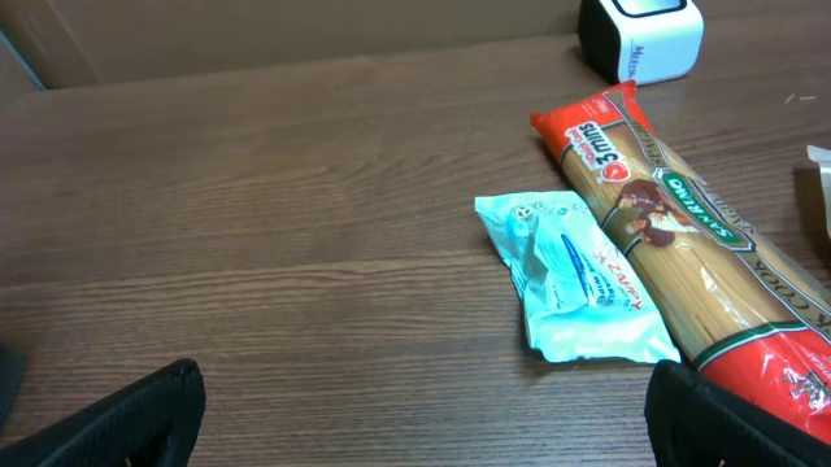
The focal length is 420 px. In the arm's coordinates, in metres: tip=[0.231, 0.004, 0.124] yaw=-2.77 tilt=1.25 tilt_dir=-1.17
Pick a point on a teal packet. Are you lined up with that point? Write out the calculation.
Teal packet: pixel (592, 315)
Where the gripper would land if lowered vertically: below the image
Error right in the image ≈ 0.089 m
Error up in the image ≈ 0.092 m
Image right, in the arm's axes = (cos(yaw), sin(yaw)) = (cos(-2.77), sin(-2.77)) = (-0.932, -0.363)
Image up, in the arm's axes = (-sin(yaw), cos(yaw)) = (0.363, -0.932)
Move = error right × image right + error up × image up = 0.089 × (-0.932, -0.363) + 0.092 × (0.363, -0.932) = (-0.050, -0.118) m
Target = tip + move = (0.231, 0.004) + (-0.050, -0.118) = (0.181, -0.114) m
Length of the move = √((-0.050)² + (-0.118)²) = 0.128 m
Lined up (within 0.02 m)? 0.128 ≥ 0.02, so no
